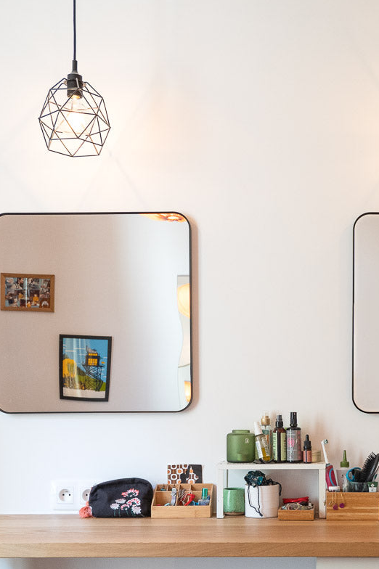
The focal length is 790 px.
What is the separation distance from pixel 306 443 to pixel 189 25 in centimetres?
134

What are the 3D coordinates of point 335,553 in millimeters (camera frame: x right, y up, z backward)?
(360, -663, -1850)

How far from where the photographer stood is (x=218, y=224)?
8.23ft

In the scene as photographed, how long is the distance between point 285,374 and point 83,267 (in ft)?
2.32

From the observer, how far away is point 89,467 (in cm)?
246

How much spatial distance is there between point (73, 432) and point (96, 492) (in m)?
0.22

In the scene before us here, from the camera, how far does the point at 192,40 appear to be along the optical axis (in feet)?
8.51

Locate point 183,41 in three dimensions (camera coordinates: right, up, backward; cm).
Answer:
(-1, 74, -260)

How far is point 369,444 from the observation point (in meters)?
2.36

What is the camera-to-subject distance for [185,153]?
2553 mm

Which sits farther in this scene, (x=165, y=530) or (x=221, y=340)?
(x=221, y=340)

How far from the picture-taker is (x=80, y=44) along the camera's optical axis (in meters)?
2.64

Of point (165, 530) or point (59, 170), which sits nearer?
point (165, 530)

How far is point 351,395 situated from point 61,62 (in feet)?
4.51

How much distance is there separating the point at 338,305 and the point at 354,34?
835 mm

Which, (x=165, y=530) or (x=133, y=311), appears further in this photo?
(x=133, y=311)

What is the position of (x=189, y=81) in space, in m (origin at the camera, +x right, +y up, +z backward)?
(0.01, 0.62, -2.58)

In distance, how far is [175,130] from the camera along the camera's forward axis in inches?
101

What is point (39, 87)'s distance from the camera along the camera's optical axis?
2637 millimetres

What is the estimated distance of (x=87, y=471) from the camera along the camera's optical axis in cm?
246

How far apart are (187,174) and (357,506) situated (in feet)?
3.77
